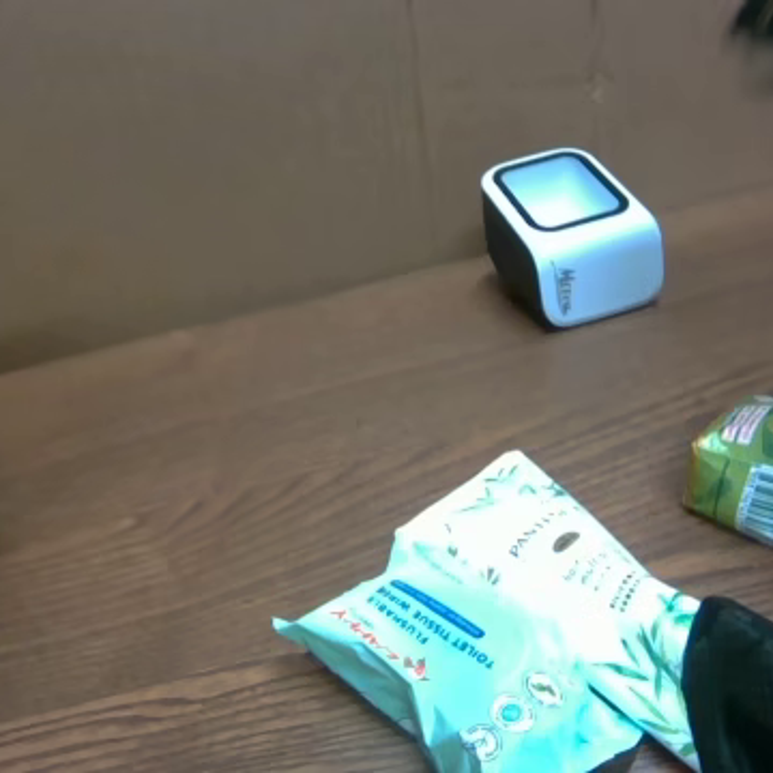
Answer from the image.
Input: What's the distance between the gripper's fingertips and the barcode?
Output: 26.7 cm
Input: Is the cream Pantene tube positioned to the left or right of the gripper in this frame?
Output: Right
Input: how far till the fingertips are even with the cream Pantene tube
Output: 16.6 cm
